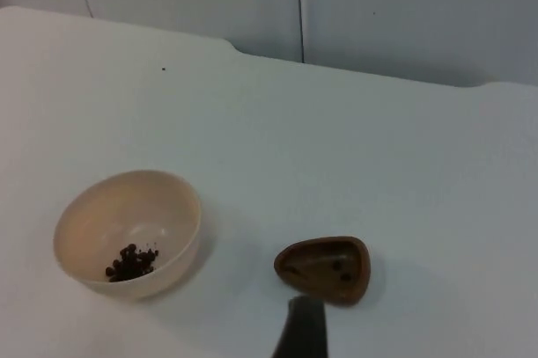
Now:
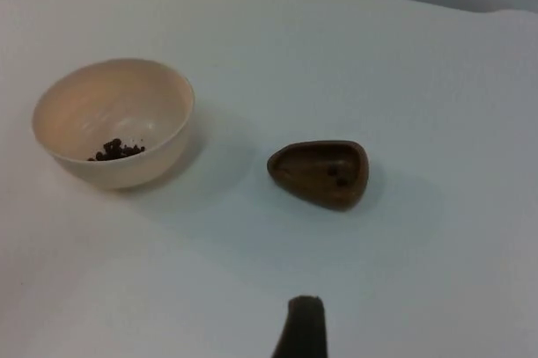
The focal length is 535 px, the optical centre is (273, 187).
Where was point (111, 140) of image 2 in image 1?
[126, 246]
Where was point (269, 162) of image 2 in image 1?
[275, 262]
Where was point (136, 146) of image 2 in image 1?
[150, 250]
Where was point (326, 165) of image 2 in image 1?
[329, 260]
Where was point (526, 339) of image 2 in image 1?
out of view
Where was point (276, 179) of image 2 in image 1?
[283, 279]
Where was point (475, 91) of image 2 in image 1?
[466, 172]
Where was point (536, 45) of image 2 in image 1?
[522, 118]
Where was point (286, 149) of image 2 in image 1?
[291, 249]
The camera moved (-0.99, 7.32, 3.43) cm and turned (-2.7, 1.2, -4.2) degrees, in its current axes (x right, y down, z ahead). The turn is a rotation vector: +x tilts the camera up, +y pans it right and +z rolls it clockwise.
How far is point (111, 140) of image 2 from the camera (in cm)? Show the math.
Same point in image 1: (126, 246)
Lens distortion: small
Corrected for the turn = (126, 246) rotated by (2.7, -1.2, 4.2) degrees = (111, 210)
Shift in y = 210 - 140 = 70 px
Pixels from centre = 210 - 187 = 23 px
Depth = (focal length × move down - pixels from centre × move ahead) / shift = (535 × 7.32 - 23 × 3.43) / 70 = (3916.2 - 78.89) / 70 = 3837.31 / 70 = 54.8 cm
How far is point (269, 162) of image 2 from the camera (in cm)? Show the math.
Same point in image 1: (275, 262)
Lens distortion: small
Corrected for the turn = (275, 262) rotated by (2.7, -1.2, 4.2) degrees = (259, 236)
Shift in y = 236 - 162 = 74 px
Pixels from centre = 236 - 187 = 49 px
Depth = (focal length × move down - pixels from centre × move ahead) / shift = (535 × 7.32 - 49 × 3.43) / 74 = (3916.2 - 168.07) / 74 = 3748.13 / 74 = 50.7 cm
